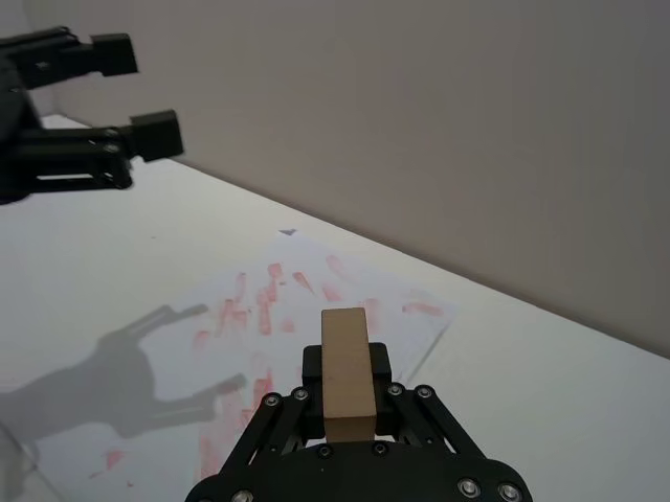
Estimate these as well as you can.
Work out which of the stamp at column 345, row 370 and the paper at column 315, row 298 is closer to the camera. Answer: the stamp
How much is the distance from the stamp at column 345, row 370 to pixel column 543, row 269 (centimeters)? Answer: roughly 31 centimetres
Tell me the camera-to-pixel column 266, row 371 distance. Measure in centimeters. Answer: roughly 31 centimetres
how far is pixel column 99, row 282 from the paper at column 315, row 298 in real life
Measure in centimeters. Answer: roughly 20 centimetres
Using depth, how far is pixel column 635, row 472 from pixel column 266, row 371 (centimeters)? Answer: roughly 26 centimetres
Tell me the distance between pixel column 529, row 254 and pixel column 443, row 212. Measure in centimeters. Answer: roughly 9 centimetres
